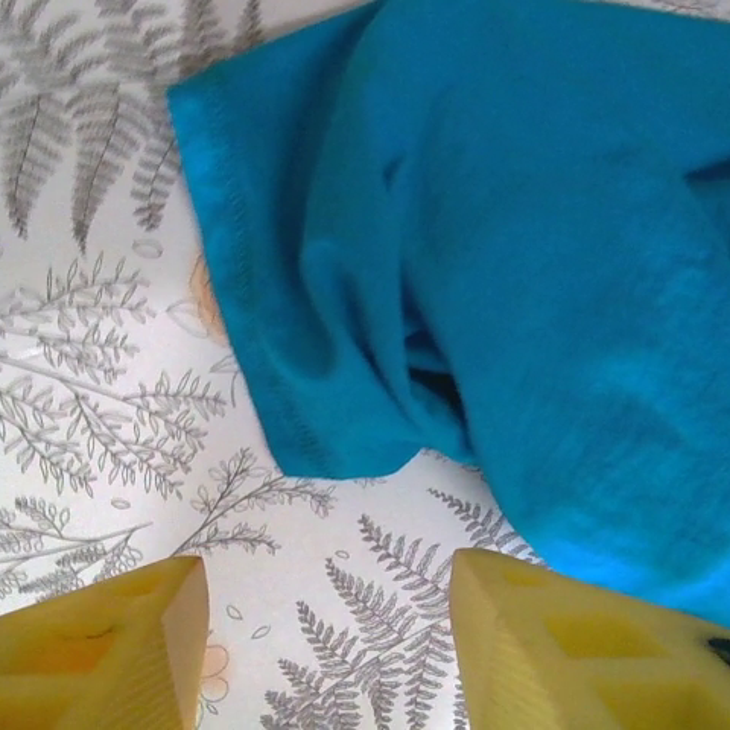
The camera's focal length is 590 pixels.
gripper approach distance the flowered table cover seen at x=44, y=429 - 4 inches
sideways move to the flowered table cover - left: 4 inches
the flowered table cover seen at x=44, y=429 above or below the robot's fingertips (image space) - above
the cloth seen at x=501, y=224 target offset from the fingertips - right: 2 inches, then up: 1 inch, then forward: 5 inches
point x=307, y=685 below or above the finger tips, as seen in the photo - below
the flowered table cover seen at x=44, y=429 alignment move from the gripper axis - left: 4 inches, then down: 1 inch
